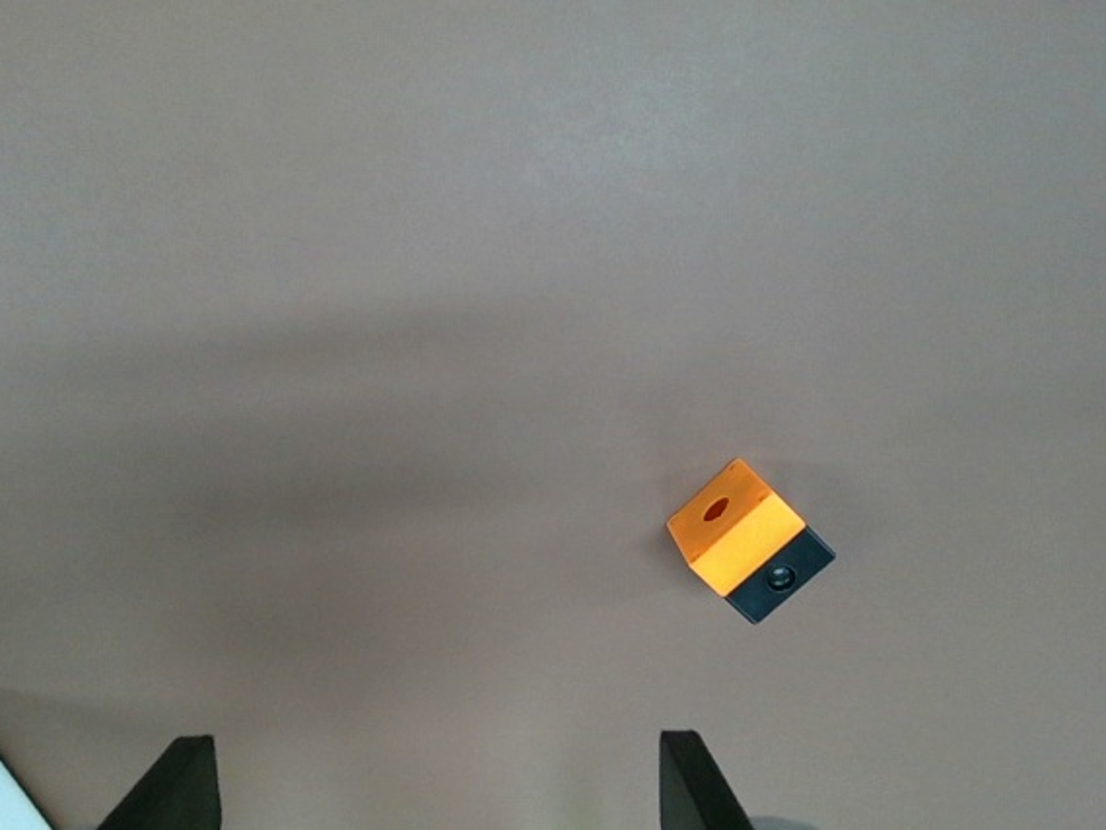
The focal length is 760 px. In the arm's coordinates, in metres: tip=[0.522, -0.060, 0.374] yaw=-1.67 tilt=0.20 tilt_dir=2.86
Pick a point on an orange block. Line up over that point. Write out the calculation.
Orange block: pixel (737, 523)
Where the gripper would land: (486, 391)
Error right in the image ≈ 0.158 m
Error up in the image ≈ -0.070 m
Image right, in the arm's axes = (cos(yaw), sin(yaw)) = (cos(-1.67), sin(-1.67)) = (-0.099, -0.995)
Image up, in the arm's axes = (-sin(yaw), cos(yaw)) = (0.995, -0.099)
Move = error right * image right + error up * image up = 0.158 * (-0.099, -0.995) + (-0.070) * (0.995, -0.099) = (-0.085, -0.150) m
Target = tip + move = (0.522, -0.060) + (-0.085, -0.150) = (0.437, -0.210) m
Distance to move = sqrt((-0.085)^2 + (-0.150)^2) = 0.172 m
Lined up before moving (within 0.02 m)? 0.172 >= 0.02, so no
